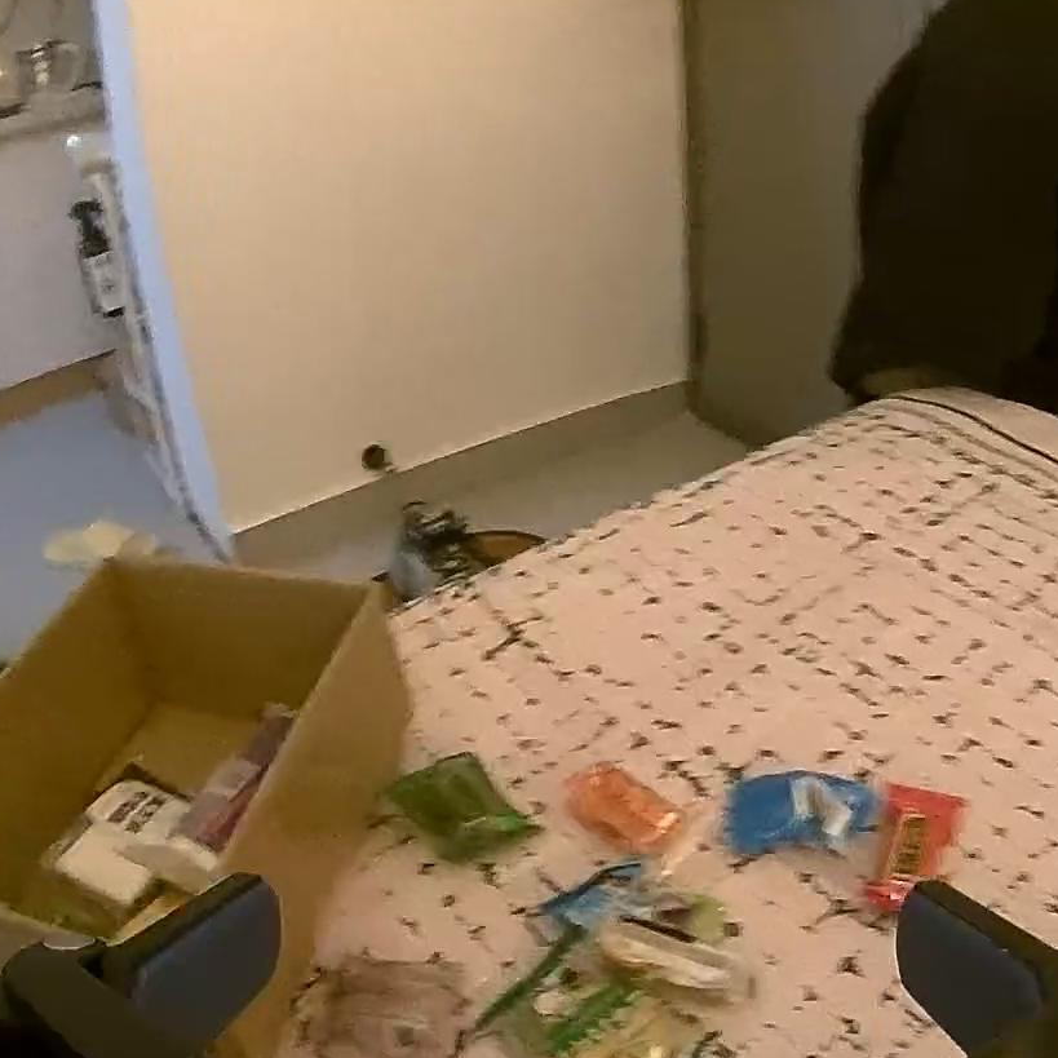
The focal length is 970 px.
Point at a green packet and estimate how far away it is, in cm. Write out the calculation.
Pixel: (456, 809)
Opposite edges: (421, 769), (496, 854)
Apparent span = sqrt((496 - 421)^2 + (854 - 769)^2) = 113 px
True span ≈ 4.7 cm
Distance = focal length * true span / apparent span = 970 * 4.7 / 113 = 40.3 cm
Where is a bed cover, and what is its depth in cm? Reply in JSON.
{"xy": [1010, 677], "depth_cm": 45.3}
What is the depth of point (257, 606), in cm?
41.6
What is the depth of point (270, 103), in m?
1.116
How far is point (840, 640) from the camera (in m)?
0.488
